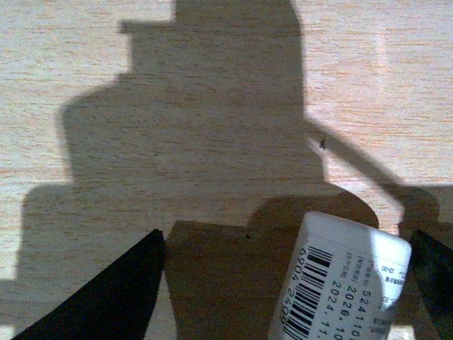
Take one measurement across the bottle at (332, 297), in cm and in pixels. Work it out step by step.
Actual span ≈ 2.9 cm
Edge pixels: (284, 284), (394, 315)
Span in the image = √((394 − 284)² + (315 − 284)²) = 114 px
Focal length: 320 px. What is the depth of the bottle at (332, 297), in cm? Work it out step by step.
Distance from the camera = focal length × actual span / span in the image = 320 × 2.9 / 114 = 8.1 cm
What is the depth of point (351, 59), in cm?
11.1
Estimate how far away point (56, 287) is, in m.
0.102
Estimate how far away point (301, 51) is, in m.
0.111
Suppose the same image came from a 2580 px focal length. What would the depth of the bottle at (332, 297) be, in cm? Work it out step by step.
Distance from the camera = focal length × actual span / span in the image = 2580 × 2.9 / 114 = 65.6 cm
